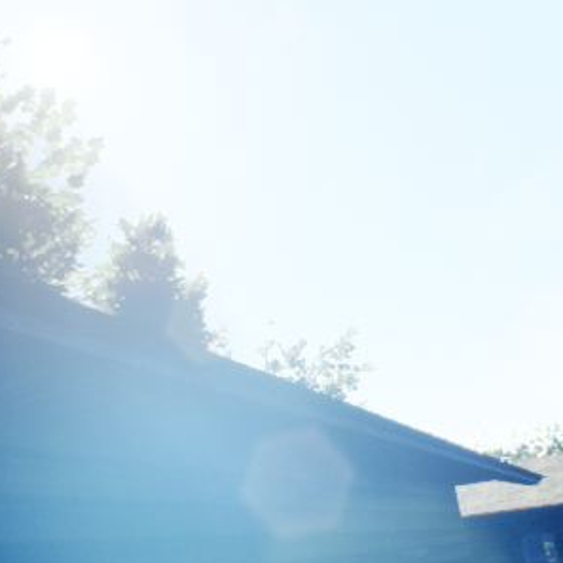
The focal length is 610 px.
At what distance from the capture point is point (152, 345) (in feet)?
7.88

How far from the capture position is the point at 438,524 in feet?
28.6

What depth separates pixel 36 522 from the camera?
119 inches

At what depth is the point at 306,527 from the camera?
213 inches

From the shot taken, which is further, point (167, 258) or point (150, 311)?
point (167, 258)

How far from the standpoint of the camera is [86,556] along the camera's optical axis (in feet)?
10.5

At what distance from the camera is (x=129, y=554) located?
11.5 feet

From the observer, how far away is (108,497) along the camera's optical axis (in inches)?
139

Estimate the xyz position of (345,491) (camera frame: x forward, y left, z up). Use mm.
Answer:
(6384, -703, -2320)

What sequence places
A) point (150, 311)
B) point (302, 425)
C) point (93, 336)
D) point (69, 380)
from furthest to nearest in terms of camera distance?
point (150, 311) > point (302, 425) > point (69, 380) > point (93, 336)

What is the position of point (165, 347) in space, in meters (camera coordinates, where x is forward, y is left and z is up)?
(2.45, 0.48, -0.28)

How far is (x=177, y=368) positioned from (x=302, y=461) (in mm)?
3557

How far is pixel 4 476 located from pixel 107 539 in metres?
0.78

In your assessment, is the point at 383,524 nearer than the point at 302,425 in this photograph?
No

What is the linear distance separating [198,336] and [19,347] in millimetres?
17142

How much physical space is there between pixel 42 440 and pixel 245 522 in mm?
2027

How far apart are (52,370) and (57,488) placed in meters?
1.00

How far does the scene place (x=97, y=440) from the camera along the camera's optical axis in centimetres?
361

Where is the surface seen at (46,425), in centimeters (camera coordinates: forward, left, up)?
(333, 136, -83)

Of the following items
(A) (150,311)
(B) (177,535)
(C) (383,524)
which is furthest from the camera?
(A) (150,311)

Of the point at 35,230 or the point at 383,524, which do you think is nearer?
the point at 383,524

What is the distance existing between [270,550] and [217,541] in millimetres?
739

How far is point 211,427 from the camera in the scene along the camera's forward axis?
401 centimetres
